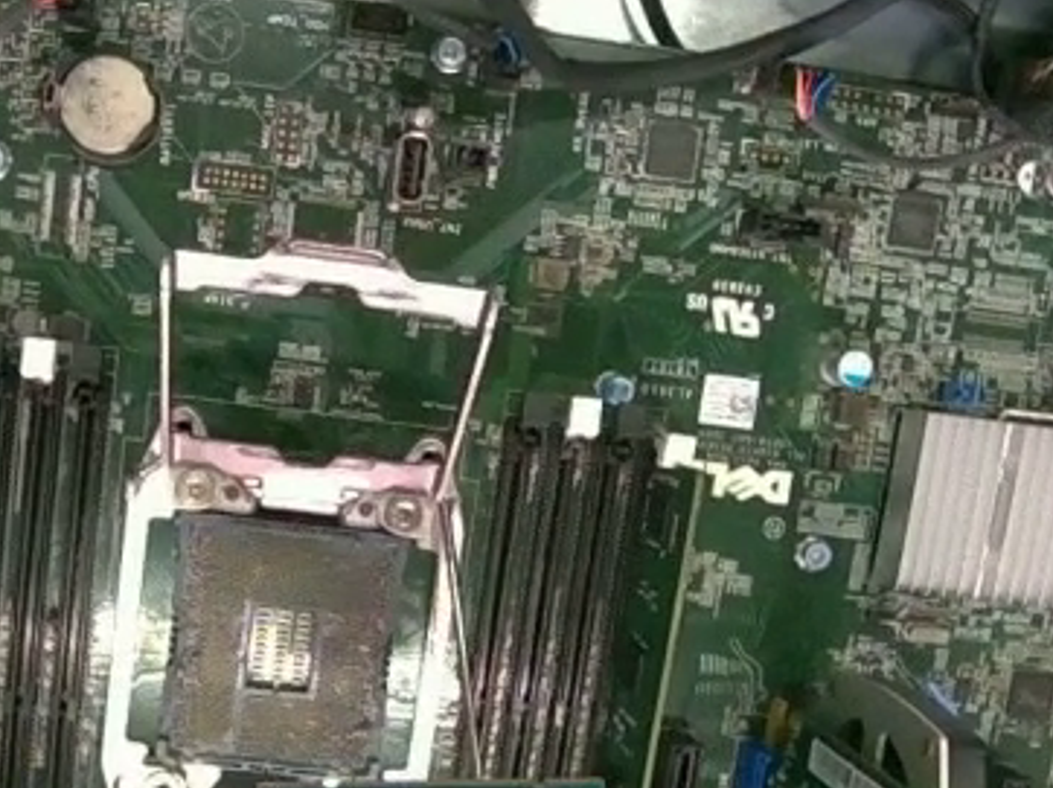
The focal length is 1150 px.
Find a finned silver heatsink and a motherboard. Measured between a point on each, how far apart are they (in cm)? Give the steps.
Finned silver heatsink: pixel (993, 498), depth ≈ 26.1 cm
Motherboard: pixel (405, 411), depth ≈ 26.1 cm
Gap across the image ≈ 13.6 cm
Depth gap = 26.1 - 26.1 = 0.0 cm
Straight-line distance = sqrt(gap across the image^2 + depth gap^2) = sqrt(13.6^2 + 0.0^2) = 13.6 cm
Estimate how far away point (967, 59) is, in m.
0.263
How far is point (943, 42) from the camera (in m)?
0.264
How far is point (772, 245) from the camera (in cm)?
26.0
